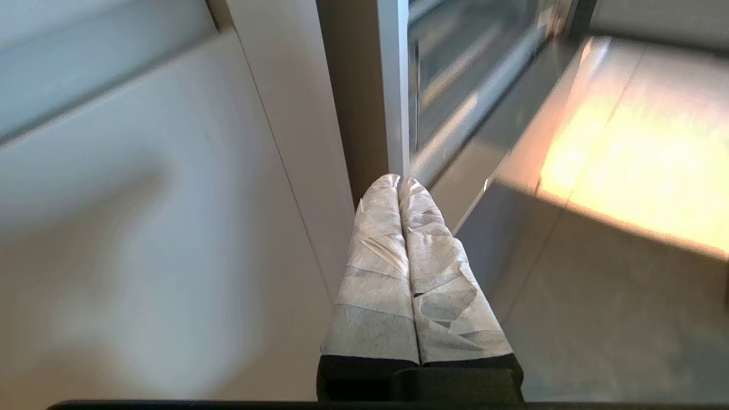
Operator: How far does the spot at pixel column 619, row 61 sit from the spot at pixel column 535, row 296? Report lengths in centimeters. Just the number.
Robot: 127.9
Operator: How far is the spot at pixel column 158, row 20 located from the spot at pixel column 599, row 94? Report lengths in centimeters. Just the number.
Robot: 182.0
Operator: Which sits further from the lens, the spot at pixel column 665, row 288 or the spot at pixel column 599, row 94?
Robot: spot at pixel column 599, row 94
Operator: What is the distance between the camera and the spot at pixel column 109, row 355? Report lengths in centimeters. Just the number.
Robot: 19.7
Operator: What's the camera depth reading for the spot at pixel column 535, row 296? Report lengths in centimeters. Just the number.
Robot: 108.6
Operator: In terms of distance from the camera, does the spot at pixel column 61, row 134 exceed the spot at pixel column 619, row 61? Return a boolean.
Robot: false
Operator: If I'm looking through this camera, how far away is the spot at pixel column 158, row 20? Report lengths in centimeters. Just the number.
Robot: 15.7
Operator: Can you estimate how far the spot at pixel column 109, row 355 is from the spot at pixel column 61, row 134? Report lengths in centimeters. Just the number.
Robot: 12.3
